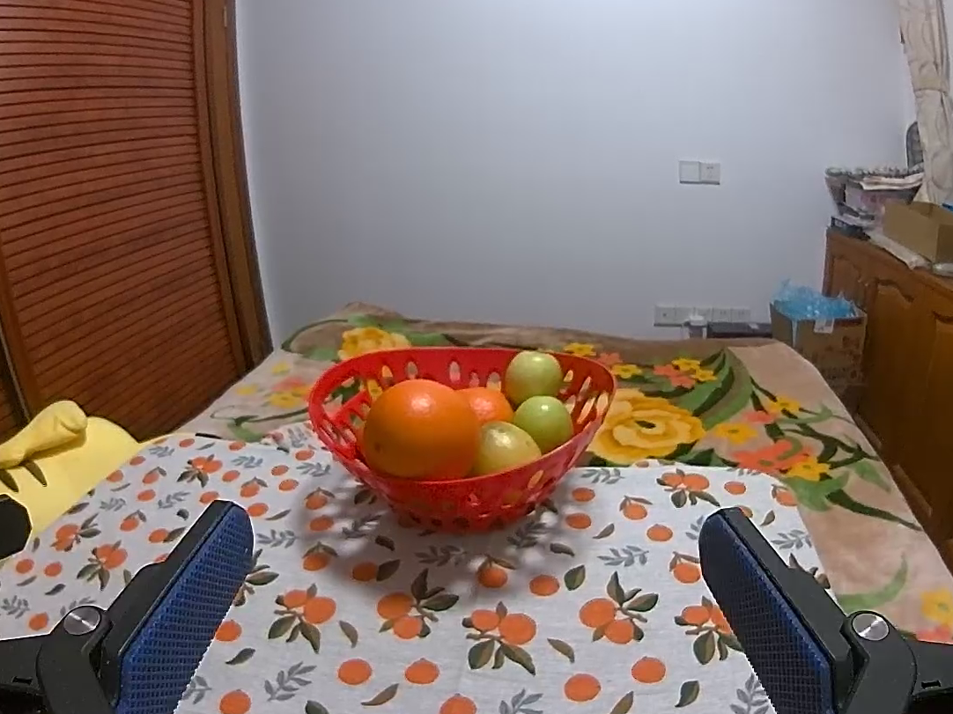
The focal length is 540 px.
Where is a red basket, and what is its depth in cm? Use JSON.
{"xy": [488, 500], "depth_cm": 35.6}
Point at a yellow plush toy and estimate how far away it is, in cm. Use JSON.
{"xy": [62, 452], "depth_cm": 66.6}
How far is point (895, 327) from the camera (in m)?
1.390
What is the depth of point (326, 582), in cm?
36.3
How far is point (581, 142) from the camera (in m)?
2.029
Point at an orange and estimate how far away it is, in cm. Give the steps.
Location: (419, 429)
Opposite edges: (363, 424), (478, 434)
Apparent span = √((478 - 363)² + (434 - 424)²) = 115 px
Physical span ≈ 7.6 cm
Distance = focal length · physical span / apparent span = 540 · 7.6 / 115 = 35.7 cm
